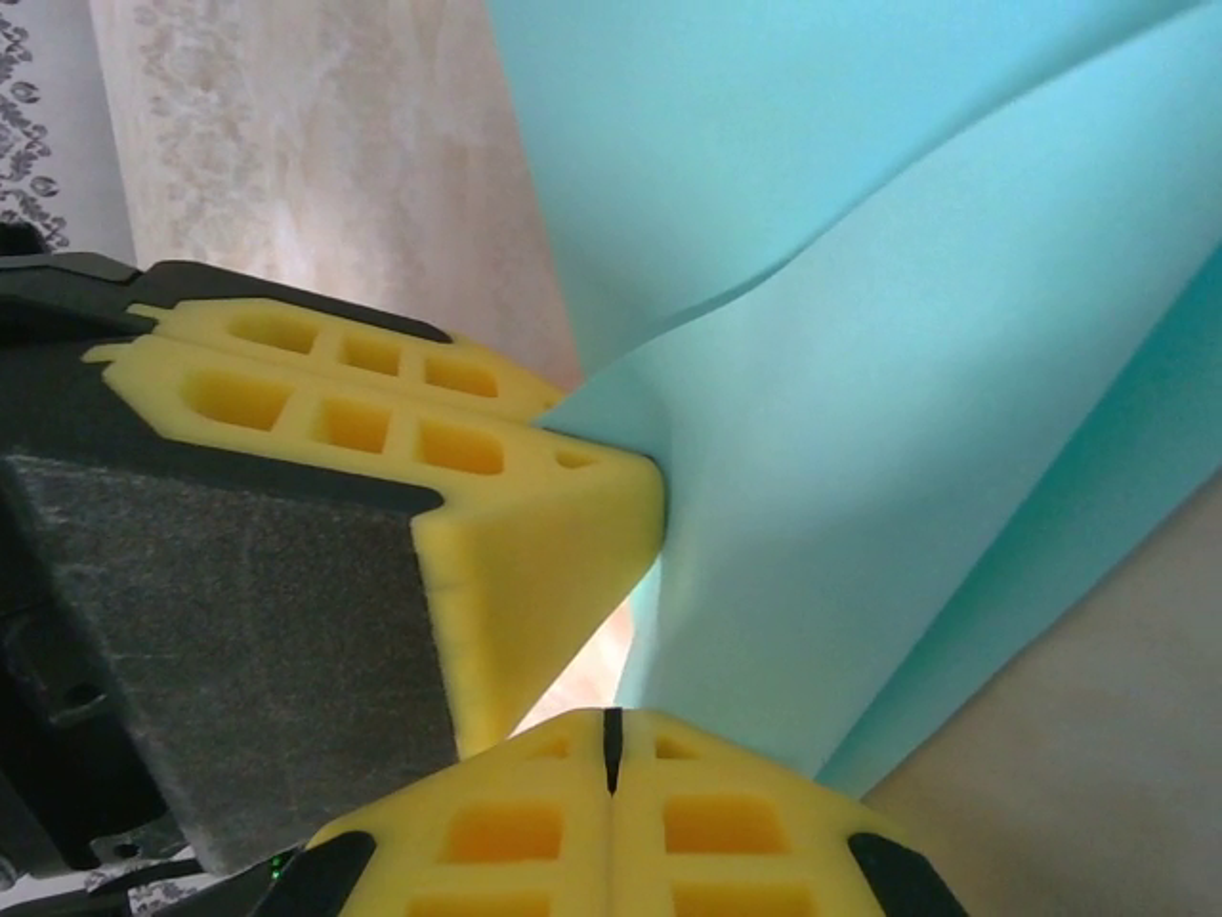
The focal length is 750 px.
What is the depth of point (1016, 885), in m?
0.073
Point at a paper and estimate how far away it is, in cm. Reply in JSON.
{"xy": [850, 425], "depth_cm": 7.5}
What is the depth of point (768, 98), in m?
0.080
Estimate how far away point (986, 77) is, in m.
0.062
